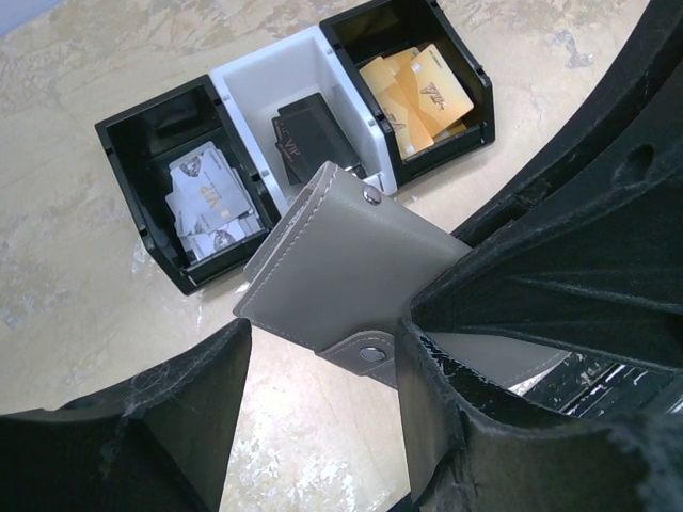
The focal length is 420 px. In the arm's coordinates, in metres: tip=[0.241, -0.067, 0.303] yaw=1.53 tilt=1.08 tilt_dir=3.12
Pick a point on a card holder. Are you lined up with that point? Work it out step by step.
Card holder: pixel (342, 268)
Where the gripper would land if lowered vertically: (324, 329)
Gap right in the image: about 0.006 m
Gap up in the image: about 0.017 m
Image right, in the arm's axes = (cos(yaw), sin(yaw)) = (cos(1.53), sin(1.53)) = (0.041, 0.999)
Image up, in the arm's axes = (-sin(yaw), cos(yaw)) = (-0.999, 0.041)
Move = gap right * image right + gap up * image up = 0.006 * (0.041, 0.999) + 0.017 * (-0.999, 0.041) = (-0.017, 0.007) m
Goal = tip + move = (0.241, -0.067) + (-0.017, 0.007) = (0.224, -0.060) m
Distance to move = sqrt((-0.017)^2 + 0.007^2) = 0.018 m
Lined up (within 0.02 m)? 0.018 < 0.02, so yes
